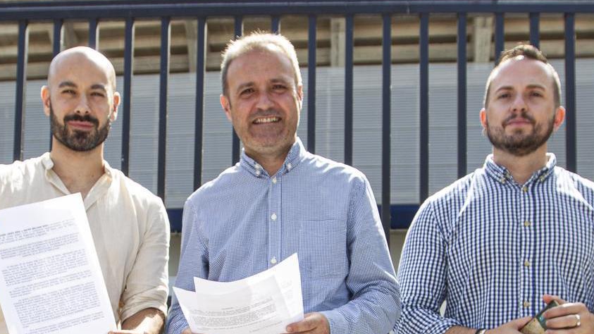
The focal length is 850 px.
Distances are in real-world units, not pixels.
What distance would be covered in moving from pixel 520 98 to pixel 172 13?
54.7 inches

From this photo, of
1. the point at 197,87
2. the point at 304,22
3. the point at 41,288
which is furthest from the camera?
the point at 304,22

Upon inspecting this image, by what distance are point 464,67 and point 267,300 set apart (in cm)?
135

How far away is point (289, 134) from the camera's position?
2.90 metres

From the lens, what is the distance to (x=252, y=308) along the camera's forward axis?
8.14ft

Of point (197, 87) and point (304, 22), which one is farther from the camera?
point (304, 22)

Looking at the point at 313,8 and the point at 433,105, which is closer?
the point at 313,8

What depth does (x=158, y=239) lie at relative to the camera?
3.05m

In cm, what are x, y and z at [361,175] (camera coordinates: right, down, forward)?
(22, 3, 296)

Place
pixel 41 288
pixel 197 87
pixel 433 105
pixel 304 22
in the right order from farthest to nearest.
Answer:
pixel 304 22, pixel 433 105, pixel 197 87, pixel 41 288

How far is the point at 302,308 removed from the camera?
2526 millimetres

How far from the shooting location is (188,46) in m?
15.6

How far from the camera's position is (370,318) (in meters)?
2.66

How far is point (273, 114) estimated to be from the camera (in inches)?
114

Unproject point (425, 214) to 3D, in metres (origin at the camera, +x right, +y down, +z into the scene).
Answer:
(0.46, 0.17, 3.09)

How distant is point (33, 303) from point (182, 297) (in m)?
0.50

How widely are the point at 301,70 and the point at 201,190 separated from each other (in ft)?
31.7

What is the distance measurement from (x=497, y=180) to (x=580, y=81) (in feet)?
33.0

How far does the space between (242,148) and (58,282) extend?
0.94m

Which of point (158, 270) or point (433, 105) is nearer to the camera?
point (158, 270)

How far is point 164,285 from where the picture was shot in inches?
119

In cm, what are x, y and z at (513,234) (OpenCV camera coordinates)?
(74, 23, 295)

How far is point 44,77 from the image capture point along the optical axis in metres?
13.6
